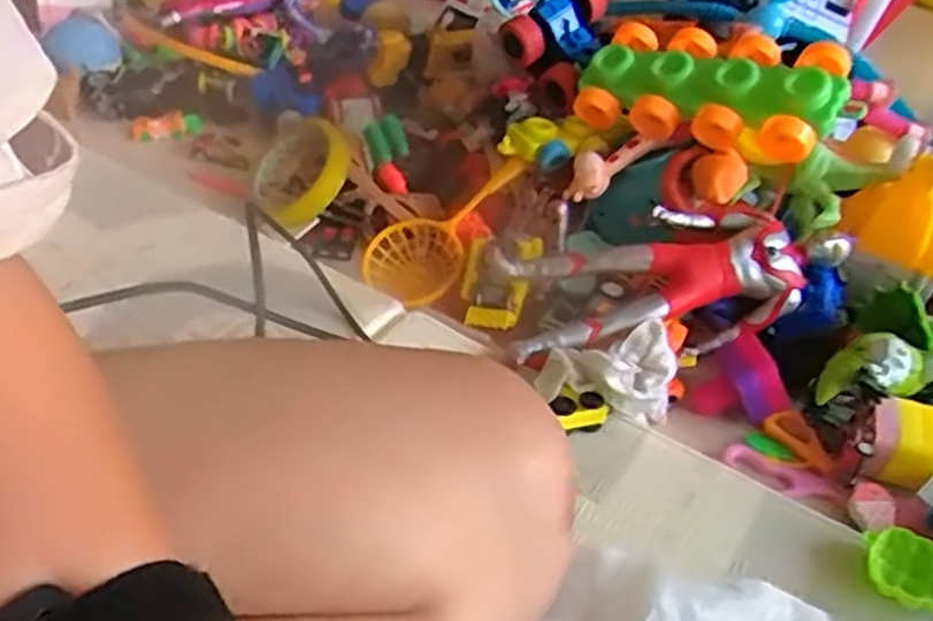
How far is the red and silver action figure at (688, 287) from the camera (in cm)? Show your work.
Endpoints: (491, 264), (850, 245)
Physical span ≈ 24.6 cm
Span in the image = sqrt((850 - 491)^2 + (264 - 245)^2) = 360 px
Focal length ≈ 810 px
Depth = focal length * physical span / span in the image = 810 * 24.6 / 360 = 55.4 cm
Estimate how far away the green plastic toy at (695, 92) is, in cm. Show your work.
Endpoints: (586, 65), (840, 113)
Physical span ≈ 18.8 cm
Span in the image = sqrt((840 - 586)^2 + (113 - 65)^2) = 258 px
Depth = focal length * physical span / span in the image = 810 * 18.8 / 258 = 59.0 cm
